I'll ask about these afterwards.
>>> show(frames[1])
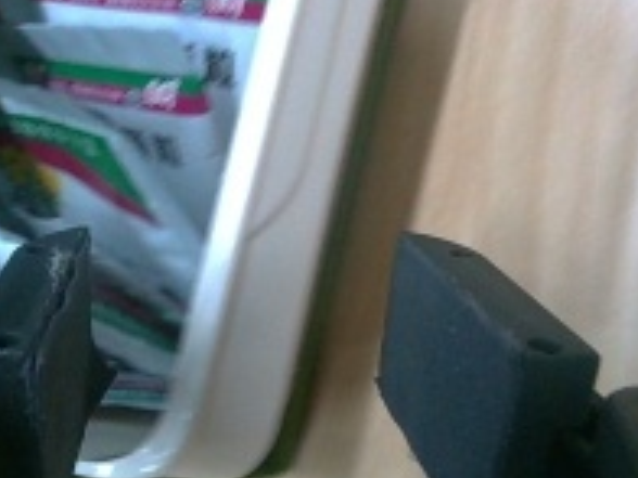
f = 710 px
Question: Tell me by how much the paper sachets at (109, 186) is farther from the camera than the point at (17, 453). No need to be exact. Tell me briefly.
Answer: Around 65 mm, I think.

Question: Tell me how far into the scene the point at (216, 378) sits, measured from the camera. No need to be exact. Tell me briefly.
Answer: It's about 107 mm away.

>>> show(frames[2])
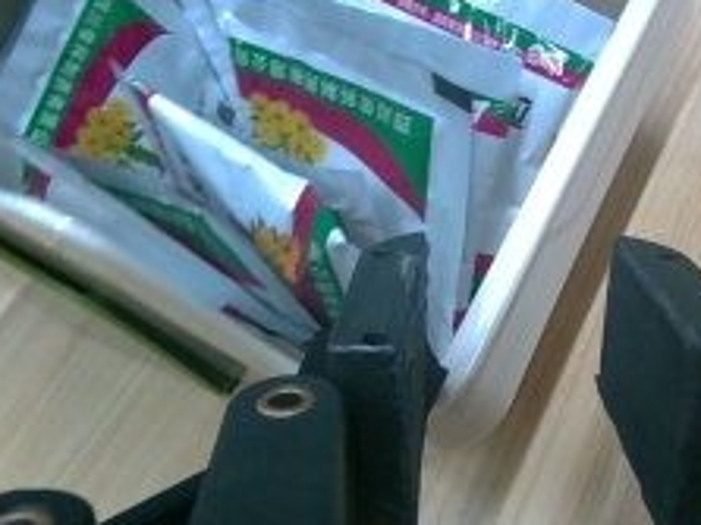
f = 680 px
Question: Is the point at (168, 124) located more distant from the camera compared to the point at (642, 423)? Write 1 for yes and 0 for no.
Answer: 1

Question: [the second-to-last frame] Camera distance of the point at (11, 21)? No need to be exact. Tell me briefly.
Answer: Around 142 mm.

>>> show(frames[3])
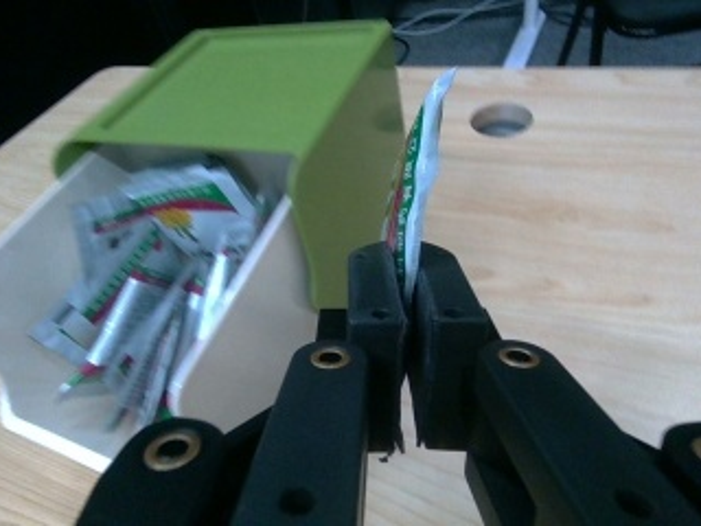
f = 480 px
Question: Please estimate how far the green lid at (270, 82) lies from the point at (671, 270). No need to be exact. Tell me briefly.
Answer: Roughly 245 mm in a straight line.

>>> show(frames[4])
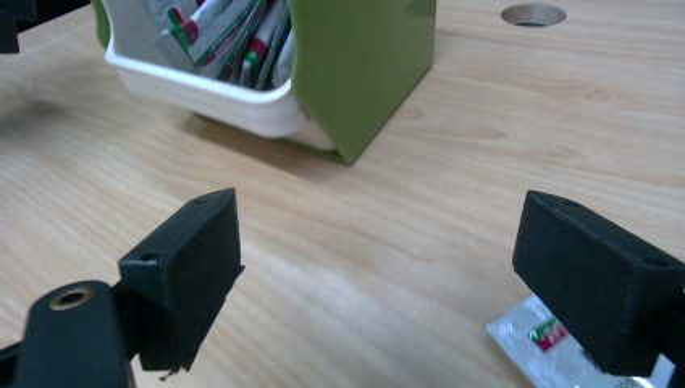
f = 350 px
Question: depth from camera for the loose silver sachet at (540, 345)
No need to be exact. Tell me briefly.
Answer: Looks like 117 mm.

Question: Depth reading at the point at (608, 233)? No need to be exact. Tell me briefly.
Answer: I'd estimate 69 mm.

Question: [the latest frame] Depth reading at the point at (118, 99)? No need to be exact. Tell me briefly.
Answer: That's 288 mm.

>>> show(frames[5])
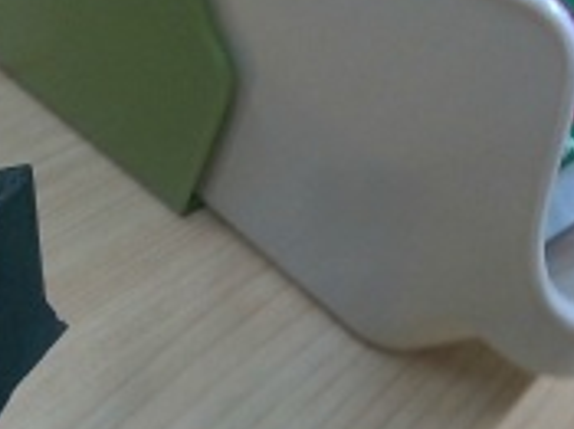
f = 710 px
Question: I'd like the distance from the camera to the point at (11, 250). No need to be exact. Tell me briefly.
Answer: 84 mm from the camera.

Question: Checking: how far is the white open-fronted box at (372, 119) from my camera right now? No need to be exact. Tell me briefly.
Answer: Close to 132 mm.

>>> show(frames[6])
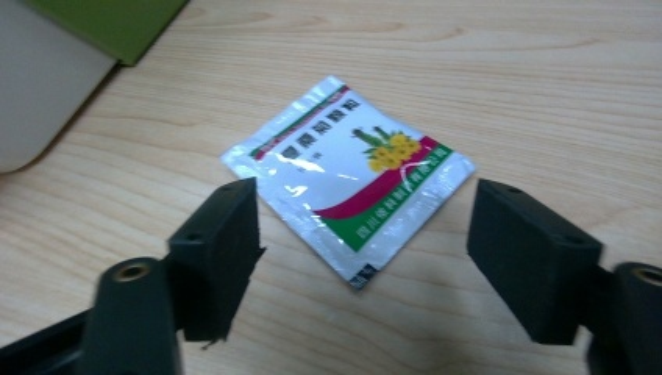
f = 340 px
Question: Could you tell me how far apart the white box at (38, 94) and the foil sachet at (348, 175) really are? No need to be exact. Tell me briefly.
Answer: The distance is about 156 mm.

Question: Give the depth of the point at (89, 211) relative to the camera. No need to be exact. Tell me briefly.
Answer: Roughly 151 mm.

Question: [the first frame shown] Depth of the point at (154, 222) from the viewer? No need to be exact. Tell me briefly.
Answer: 133 mm.

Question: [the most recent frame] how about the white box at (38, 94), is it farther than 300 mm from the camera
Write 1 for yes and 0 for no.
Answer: 0

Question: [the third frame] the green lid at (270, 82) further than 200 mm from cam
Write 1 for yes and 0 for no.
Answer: 1

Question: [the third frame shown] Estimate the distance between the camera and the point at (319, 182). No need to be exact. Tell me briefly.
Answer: Close to 204 mm.

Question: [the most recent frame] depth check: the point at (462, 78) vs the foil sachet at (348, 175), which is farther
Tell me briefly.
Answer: The point at (462, 78) is the farther one.

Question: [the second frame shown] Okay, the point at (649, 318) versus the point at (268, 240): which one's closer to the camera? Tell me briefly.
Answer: The point at (649, 318), I think.

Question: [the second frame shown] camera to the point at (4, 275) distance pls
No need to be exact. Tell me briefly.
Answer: 382 mm or so.

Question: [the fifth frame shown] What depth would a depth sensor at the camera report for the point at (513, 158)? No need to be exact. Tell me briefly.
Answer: I'd estimate 113 mm.

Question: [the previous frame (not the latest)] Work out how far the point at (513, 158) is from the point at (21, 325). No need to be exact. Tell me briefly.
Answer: approx 76 mm

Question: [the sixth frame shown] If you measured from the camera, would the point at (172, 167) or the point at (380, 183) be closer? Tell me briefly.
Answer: Going with the point at (380, 183).

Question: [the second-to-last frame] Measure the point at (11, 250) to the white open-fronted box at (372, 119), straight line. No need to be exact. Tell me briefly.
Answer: The distance is about 72 mm.

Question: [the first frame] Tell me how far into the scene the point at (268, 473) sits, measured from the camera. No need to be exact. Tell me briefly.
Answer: Approximately 162 mm.

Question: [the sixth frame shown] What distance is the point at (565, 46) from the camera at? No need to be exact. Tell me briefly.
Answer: Close to 170 mm.

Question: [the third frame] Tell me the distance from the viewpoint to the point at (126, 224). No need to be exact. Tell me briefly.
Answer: It's about 257 mm away.

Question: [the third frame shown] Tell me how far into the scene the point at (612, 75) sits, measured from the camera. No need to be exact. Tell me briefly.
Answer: 404 mm from the camera.

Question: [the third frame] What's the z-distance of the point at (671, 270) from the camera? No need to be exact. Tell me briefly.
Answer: It's roughly 268 mm from the lens.

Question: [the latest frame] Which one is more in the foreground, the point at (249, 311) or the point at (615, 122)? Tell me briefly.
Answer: That's the point at (249, 311).

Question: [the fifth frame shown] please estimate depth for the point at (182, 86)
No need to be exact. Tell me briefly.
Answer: Its depth is about 169 mm.

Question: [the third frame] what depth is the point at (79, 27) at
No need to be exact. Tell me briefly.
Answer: Close to 969 mm.

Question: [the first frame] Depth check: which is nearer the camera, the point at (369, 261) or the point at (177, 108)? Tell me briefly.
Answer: Closer: the point at (177, 108)

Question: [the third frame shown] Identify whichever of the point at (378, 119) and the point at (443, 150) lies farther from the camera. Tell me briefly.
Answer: The point at (443, 150) is farther.

